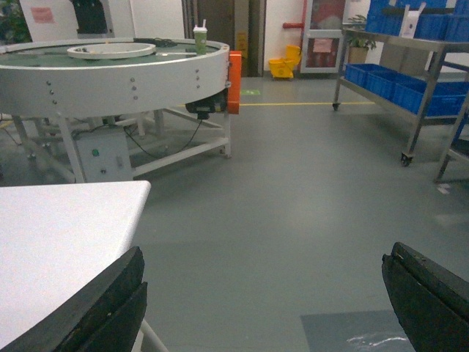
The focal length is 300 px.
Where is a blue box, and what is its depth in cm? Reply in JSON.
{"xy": [432, 26], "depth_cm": 233.3}
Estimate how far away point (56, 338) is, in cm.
6.2
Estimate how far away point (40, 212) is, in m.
0.552
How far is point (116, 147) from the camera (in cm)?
166.6
